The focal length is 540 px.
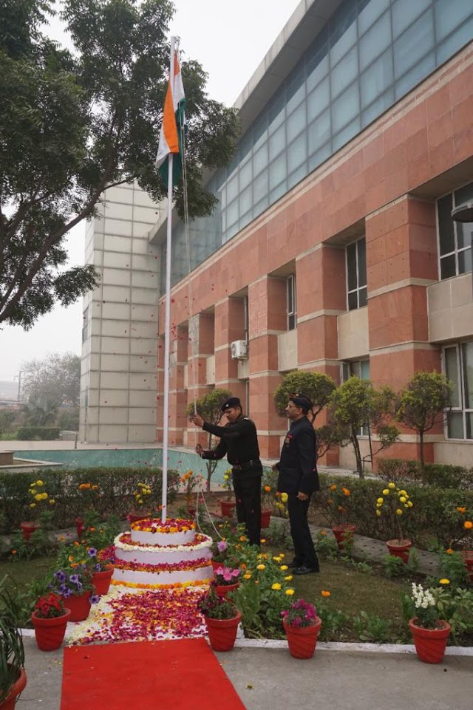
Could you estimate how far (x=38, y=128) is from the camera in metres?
8.64

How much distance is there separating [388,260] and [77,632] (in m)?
12.6

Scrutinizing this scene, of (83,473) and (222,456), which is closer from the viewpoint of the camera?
(222,456)

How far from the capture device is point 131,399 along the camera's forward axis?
120 ft

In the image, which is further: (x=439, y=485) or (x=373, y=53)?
(x=373, y=53)

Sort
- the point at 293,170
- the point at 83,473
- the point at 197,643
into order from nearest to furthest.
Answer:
the point at 197,643
the point at 83,473
the point at 293,170

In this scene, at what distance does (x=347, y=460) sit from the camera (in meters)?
17.1

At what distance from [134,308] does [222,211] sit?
12.8 meters

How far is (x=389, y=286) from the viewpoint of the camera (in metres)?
14.6

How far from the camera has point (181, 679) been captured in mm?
3605

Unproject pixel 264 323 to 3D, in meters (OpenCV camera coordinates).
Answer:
(1.13, -1.24, 21.58)

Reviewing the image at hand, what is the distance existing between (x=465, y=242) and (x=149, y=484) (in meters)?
9.58

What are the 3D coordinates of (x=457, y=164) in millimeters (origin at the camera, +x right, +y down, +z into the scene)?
(5165, -4449, 12625)

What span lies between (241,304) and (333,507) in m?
17.9

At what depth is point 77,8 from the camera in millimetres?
10328

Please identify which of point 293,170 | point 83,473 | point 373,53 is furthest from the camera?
point 293,170

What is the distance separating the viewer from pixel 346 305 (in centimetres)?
1786

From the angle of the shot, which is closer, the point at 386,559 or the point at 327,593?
the point at 327,593

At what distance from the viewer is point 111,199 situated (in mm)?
37094

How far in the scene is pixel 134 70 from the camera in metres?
11.0

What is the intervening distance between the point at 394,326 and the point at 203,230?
17240mm

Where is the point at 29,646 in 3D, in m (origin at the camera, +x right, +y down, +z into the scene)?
(-1.59, 2.24, 4.16)

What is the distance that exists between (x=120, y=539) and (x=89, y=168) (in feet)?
27.6
